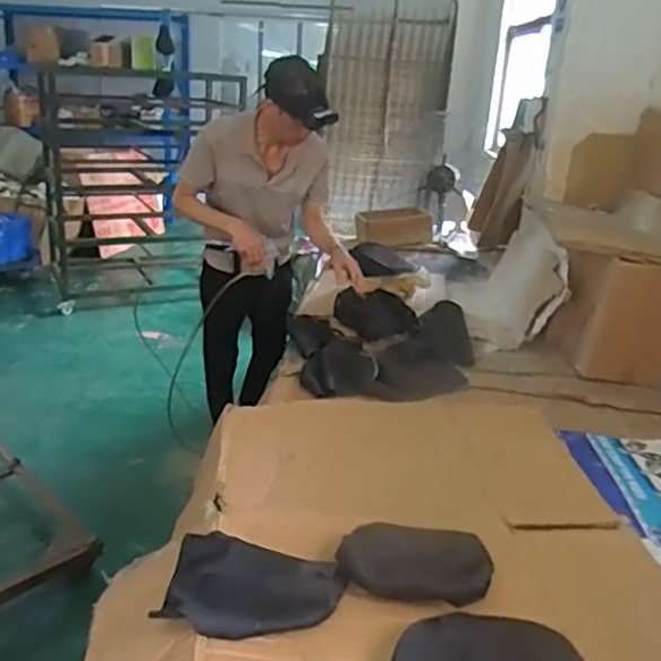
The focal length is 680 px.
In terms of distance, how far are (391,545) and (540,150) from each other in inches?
76.77

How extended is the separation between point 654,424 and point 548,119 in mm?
1318

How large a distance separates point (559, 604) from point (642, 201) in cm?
159.7

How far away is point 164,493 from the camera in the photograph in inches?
96.41

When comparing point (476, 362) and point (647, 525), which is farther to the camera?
point (476, 362)

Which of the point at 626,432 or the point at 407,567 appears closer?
the point at 407,567

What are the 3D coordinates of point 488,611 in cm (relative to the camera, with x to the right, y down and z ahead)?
(24.6, 43.8, 109.2)

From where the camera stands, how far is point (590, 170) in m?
2.543

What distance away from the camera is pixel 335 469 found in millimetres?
1428

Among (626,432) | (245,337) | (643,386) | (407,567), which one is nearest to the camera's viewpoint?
(407,567)

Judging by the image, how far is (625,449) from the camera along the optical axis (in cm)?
164.3

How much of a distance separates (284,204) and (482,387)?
0.877 metres

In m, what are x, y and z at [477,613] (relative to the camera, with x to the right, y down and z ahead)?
(0.228, 0.438, 1.083)

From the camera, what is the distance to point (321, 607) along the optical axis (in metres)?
1.072

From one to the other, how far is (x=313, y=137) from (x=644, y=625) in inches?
62.44

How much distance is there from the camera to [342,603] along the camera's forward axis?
1.093 m

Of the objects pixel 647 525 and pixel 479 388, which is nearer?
pixel 647 525

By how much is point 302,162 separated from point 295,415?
935 millimetres

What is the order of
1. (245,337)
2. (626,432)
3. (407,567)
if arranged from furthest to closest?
1. (245,337)
2. (626,432)
3. (407,567)

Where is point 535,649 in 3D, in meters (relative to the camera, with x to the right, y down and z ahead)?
(0.301, 0.467, 1.031)

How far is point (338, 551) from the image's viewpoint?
46.46 inches

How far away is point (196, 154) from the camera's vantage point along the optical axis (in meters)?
2.138

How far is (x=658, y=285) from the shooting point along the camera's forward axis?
1.859 metres
